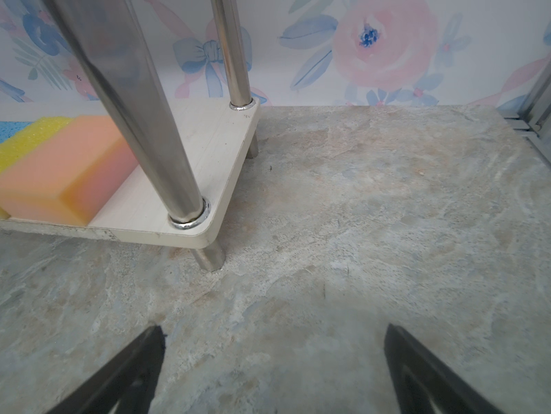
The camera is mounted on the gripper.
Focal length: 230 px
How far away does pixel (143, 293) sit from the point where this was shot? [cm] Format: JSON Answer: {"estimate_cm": 20.6}
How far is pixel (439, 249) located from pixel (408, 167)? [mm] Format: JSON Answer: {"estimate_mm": 110}
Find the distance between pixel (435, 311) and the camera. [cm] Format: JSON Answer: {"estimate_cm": 17.6}
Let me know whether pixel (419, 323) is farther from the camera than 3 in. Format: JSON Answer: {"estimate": true}
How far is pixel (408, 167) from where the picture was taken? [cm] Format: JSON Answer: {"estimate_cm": 28.1}
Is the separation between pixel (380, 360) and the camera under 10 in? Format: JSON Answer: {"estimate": true}
